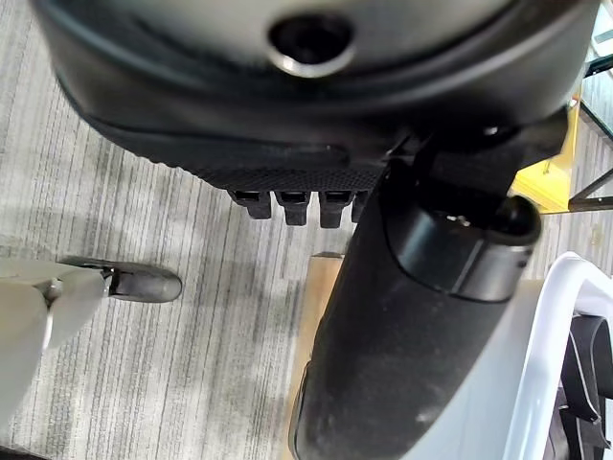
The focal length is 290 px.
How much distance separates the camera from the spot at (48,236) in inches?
Approx. 18.5 in.

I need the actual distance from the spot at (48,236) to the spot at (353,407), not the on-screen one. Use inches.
Approx. 23.7 in.

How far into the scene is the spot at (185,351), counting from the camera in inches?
Approx. 22.1 in.

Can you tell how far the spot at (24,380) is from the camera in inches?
Approx. 8.4 in.

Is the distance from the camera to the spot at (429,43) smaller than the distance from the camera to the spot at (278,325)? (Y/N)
Y.

